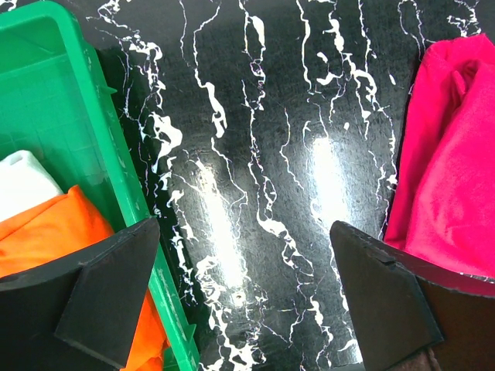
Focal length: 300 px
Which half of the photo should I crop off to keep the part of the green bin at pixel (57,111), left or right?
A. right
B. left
A

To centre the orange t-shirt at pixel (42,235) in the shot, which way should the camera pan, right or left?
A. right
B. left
B

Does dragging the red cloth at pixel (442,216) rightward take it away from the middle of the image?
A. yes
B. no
A

